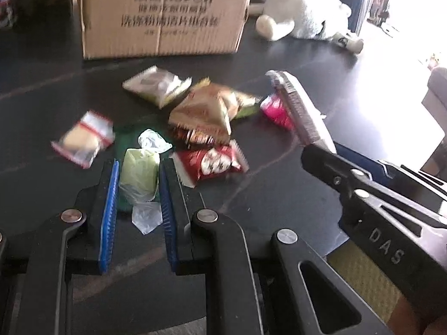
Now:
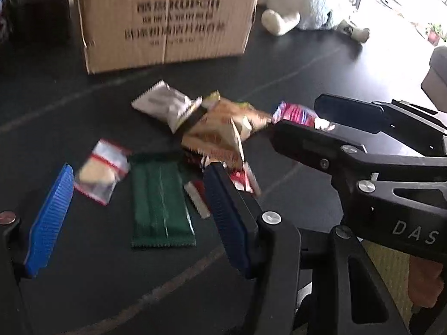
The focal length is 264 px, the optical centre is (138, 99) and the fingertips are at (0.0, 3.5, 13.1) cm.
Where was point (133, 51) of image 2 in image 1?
[129, 38]
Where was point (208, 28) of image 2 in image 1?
[201, 22]
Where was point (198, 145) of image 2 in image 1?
[185, 120]
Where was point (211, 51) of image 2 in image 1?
[204, 46]
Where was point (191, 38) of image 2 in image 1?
[185, 31]
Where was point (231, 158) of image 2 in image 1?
[217, 132]
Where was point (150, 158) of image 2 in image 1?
[136, 129]
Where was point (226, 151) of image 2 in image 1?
[213, 125]
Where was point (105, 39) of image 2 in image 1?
[103, 23]
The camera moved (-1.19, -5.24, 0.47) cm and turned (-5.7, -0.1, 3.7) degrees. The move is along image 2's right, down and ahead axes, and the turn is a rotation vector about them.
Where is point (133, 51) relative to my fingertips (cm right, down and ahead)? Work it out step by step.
Same point in image 1: (129, 38)
Lens distortion: small
Corrected for the turn = (129, 38) rotated by (5.7, 0.1, -3.7) degrees = (124, 10)
Shift in y = 10 − 51 = -41 px
Pixels from centre = 10 − 99 = -89 px
Depth = (focal length × move down − pixels from centre × move ahead) ÷ shift = (264 × (-5.24) − (-89) × 0.47) ÷ (-41) = (-1383.36 − (-41.83)) ÷ (-41) = -1341.53 ÷ (-41) = 32.7 cm
Right of the camera = (x − centre x) × depth ÷ focal length = (133 − 138) × 32.7 ÷ 264 = -0.6 cm
Down from the camera = (y − centre y) × depth ÷ focal length = (51 − 99) × 32.7 ÷ 264 = -5.9 cm
From the fingertips = (right, down, depth) − fingertips = (-0.6, -5.9, 32.7) − (0.0, 3.5, 13.1) = (-0.6, -9.4, 19.6) cm
Between the fingers? no
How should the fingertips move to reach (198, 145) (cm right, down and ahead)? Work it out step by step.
Same point in image 1: (185, 120)
Lens distortion: small
Corrected for the turn = (185, 120) rotated by (5.7, 0.1, -3.7) degrees = (186, 91)
Shift in y = 91 − 145 = -54 px
Pixels from centre = 91 − 99 = -8 px
Depth = (focal length × move down − pixels from centre × move ahead) ÷ shift = (264 × (-5.24) − (-8) × 0.47) ÷ (-54) = (-1383.36 − (-3.76)) ÷ (-54) = -1379.6 ÷ (-54) = 25.5 cm
Right of the camera ≈ 6.0 cm
Down from the camera ≈ 4.6 cm
From the fingertips = (right, down, depth) − fingertips = (6.0, 4.6, 25.5) − (0.0, 3.5, 13.1) = (6.0, 1.1, 12.4) cm
Between the fingers? no
